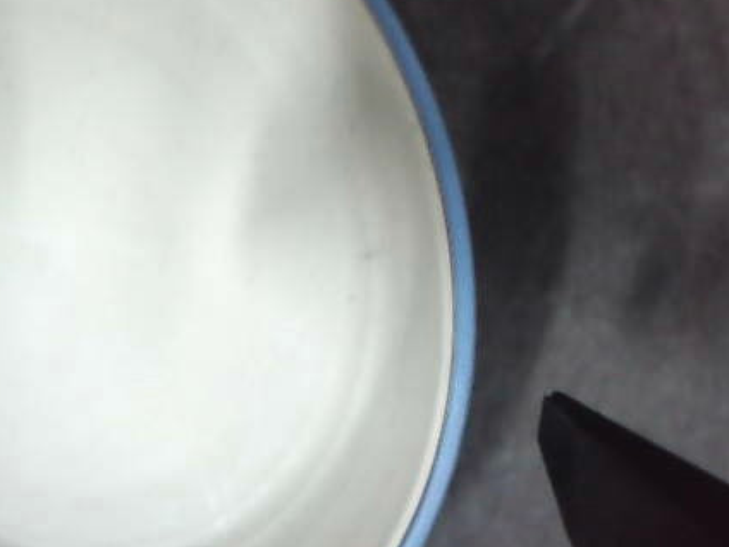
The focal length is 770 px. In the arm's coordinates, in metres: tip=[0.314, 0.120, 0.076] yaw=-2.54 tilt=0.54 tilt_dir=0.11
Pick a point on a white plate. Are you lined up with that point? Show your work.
White plate: at (62, 145)
Spot straight below the gripper: (348, 358)
Gap right in the picture ≈ -0.074 m
Gap up in the picture ≈ 0.041 m
Picture right, in the arm's axes = (cos(yaw), sin(yaw)) = (cos(-2.54), sin(-2.54)) = (-0.824, -0.566)
Picture up, in the arm's axes = (-sin(yaw), cos(yaw)) = (0.566, -0.824)
Move = gap right * picture right + gap up * picture up = -0.074 * (-0.824, -0.566) + 0.041 * (0.566, -0.824) = (0.084, 0.008) m
New position = tip + move = (0.314, 0.120) + (0.084, 0.008) = (0.398, 0.128) m
Length of the move = sqrt(0.084^2 + 0.008^2) = 0.084 m
Lined up (within 0.02 m)? 0.084 >= 0.02, so no
